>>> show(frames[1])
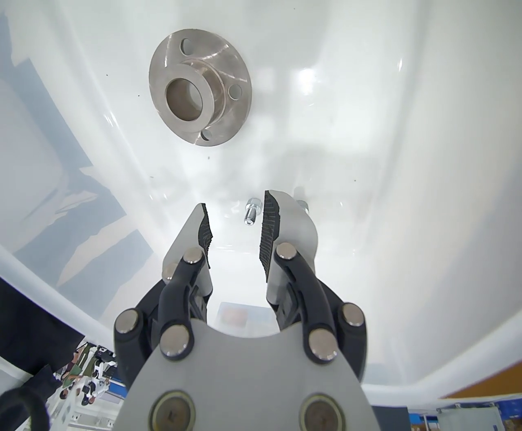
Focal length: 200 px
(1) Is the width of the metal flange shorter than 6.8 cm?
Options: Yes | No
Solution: Yes
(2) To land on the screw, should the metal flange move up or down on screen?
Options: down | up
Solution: down
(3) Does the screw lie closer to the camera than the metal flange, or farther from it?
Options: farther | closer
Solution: farther
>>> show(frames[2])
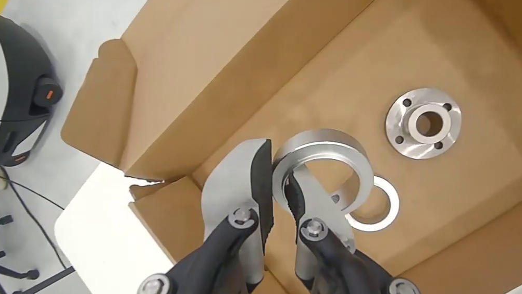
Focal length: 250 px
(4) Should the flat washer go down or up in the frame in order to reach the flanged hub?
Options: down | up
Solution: up
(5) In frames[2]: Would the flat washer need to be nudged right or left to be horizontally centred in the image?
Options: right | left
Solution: left
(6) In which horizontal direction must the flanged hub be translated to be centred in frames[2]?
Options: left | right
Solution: left
